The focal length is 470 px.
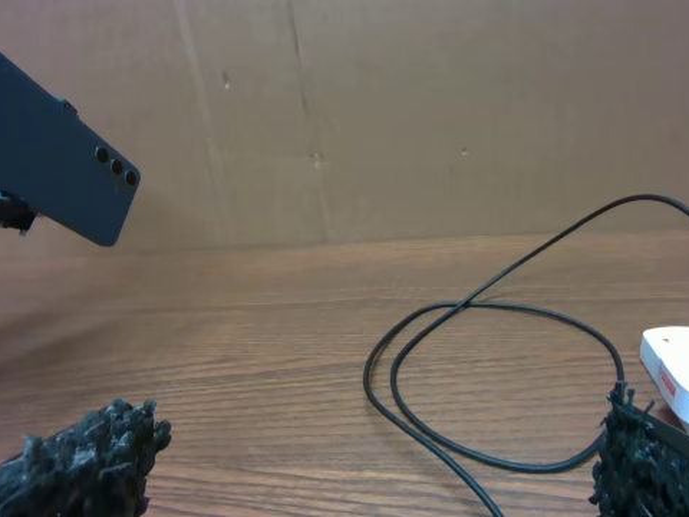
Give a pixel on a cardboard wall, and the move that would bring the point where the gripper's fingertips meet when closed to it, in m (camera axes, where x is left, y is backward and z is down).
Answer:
(503,117), offset (-0.184, -0.450, -0.205)

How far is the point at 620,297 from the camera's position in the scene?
0.43 metres

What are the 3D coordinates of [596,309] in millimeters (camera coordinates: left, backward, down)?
(-239, -422, 48)

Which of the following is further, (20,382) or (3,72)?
(20,382)

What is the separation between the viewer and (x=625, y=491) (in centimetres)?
8.3

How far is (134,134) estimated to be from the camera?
2.137 ft

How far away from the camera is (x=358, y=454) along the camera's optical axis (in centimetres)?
31.8

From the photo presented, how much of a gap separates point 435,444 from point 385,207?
0.36m

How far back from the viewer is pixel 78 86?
2.095ft

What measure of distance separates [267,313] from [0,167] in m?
0.26

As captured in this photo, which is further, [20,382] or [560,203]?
[560,203]

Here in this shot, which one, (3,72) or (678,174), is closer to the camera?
(3,72)

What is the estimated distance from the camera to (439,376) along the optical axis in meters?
0.37

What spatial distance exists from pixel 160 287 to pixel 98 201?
24.9cm

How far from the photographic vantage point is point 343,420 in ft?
1.15

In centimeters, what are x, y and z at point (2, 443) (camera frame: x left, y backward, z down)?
(26.8, -38.8, 14.5)

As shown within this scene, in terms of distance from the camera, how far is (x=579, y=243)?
549 mm

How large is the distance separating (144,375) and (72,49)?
0.45 m
